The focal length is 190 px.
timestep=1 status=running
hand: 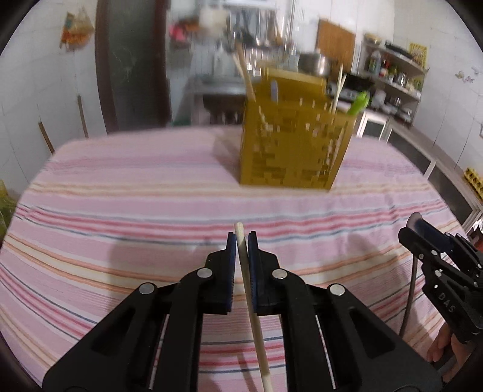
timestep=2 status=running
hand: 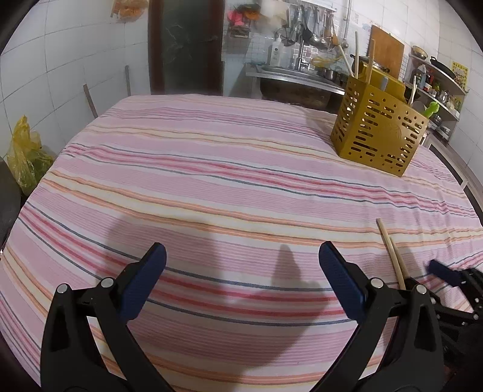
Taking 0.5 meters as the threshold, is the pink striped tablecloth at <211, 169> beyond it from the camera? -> no
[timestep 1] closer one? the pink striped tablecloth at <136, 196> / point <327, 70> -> the pink striped tablecloth at <136, 196>
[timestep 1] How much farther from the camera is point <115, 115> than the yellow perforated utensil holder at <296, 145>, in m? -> roughly 1.029 meters
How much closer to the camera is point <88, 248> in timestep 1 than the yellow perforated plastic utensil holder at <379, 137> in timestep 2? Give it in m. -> 0.063 meters
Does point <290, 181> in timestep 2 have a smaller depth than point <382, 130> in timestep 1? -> yes
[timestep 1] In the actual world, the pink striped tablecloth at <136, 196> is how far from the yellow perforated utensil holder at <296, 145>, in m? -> roughly 0.230 meters
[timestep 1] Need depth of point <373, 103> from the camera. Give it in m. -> roughly 1.041 meters
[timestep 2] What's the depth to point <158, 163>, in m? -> roughly 0.205 meters
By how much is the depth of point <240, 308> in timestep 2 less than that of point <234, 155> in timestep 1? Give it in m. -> 0.218 meters
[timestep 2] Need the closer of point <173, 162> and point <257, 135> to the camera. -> point <173, 162>
